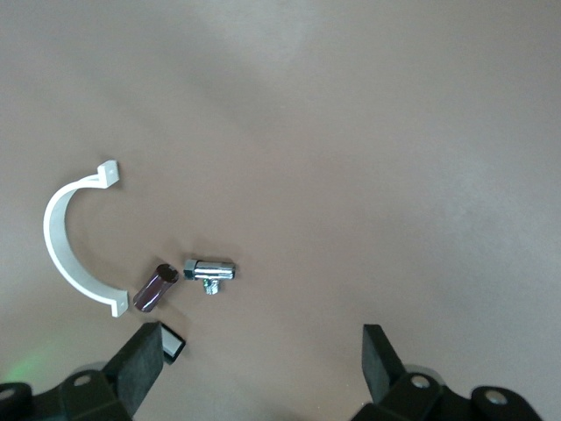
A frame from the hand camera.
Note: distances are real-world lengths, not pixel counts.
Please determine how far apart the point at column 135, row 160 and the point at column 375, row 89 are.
Roughly 26.8cm.

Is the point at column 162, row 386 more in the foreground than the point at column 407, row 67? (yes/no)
No.

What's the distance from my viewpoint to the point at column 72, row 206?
Estimated at 41.7cm.

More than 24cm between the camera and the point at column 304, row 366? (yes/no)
Yes.

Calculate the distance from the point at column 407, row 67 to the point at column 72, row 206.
approx 40.9cm

